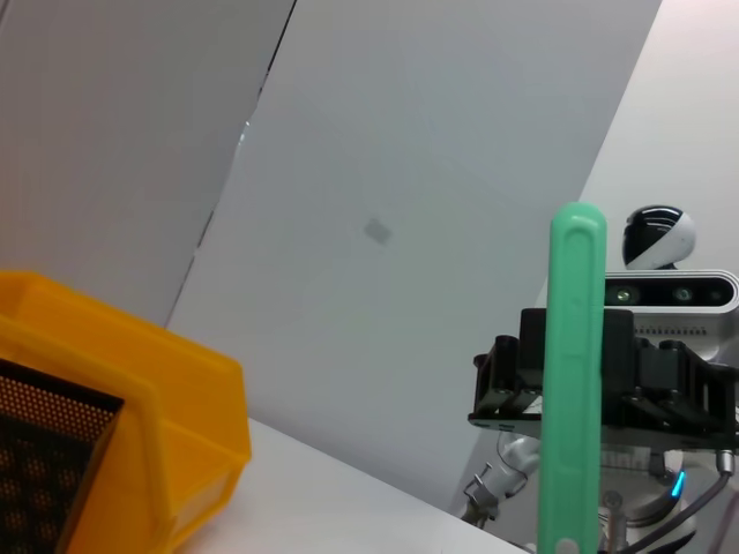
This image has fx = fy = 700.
- What distance separates the trash can at pixel (x=140, y=394) from the camera?
- Approx. 38.1 cm
- Checking: how far is the spot at pixel (x=72, y=274) from my camera right now?
- Approx. 65.1 cm
- Checking: how far is the spot at pixel (x=61, y=518) from my camera right now?
- Approx. 31.0 cm
- For this image, determine the depth of the spot at pixel (x=367, y=140).
- Approx. 84.0 cm
- Depth check: is the spot at pixel (x=634, y=187) in front of the spot at pixel (x=254, y=386) from the camera's point of view?
- Nope
- between the spot at pixel (x=706, y=87) and the spot at pixel (x=430, y=208) which is further from camera
- The spot at pixel (x=706, y=87)
